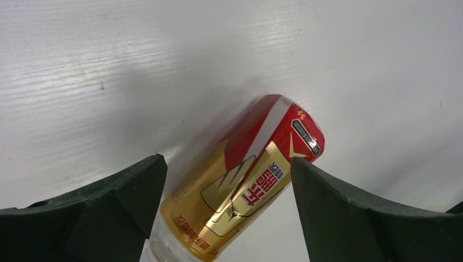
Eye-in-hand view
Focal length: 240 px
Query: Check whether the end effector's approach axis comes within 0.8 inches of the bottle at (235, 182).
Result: No
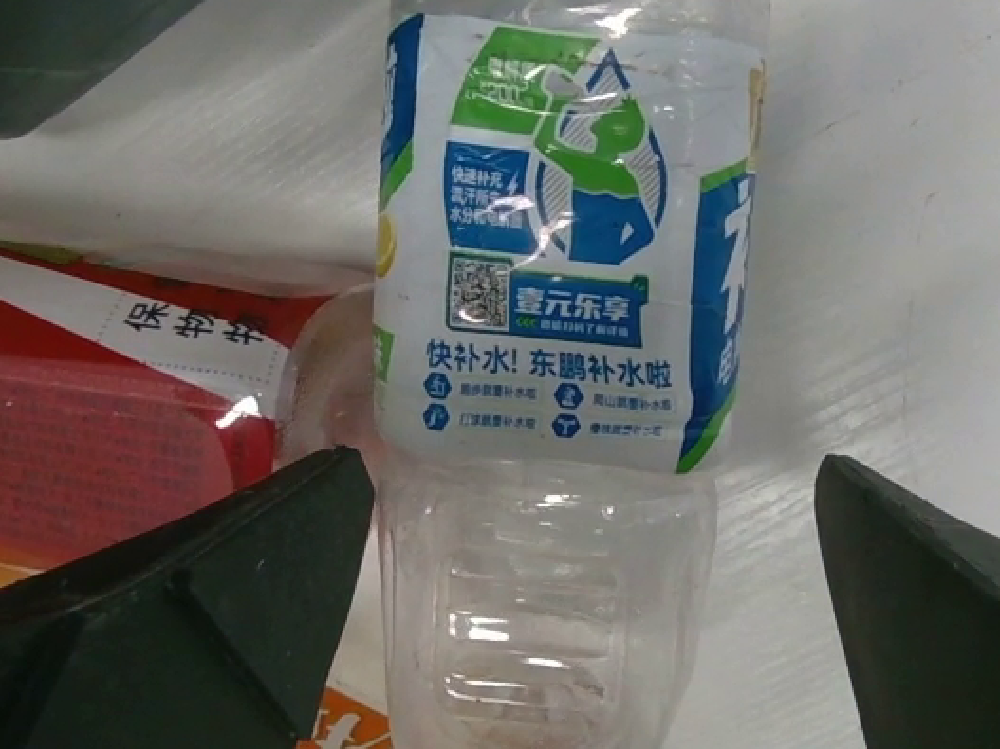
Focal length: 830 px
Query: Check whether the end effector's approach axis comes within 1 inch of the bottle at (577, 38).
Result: No
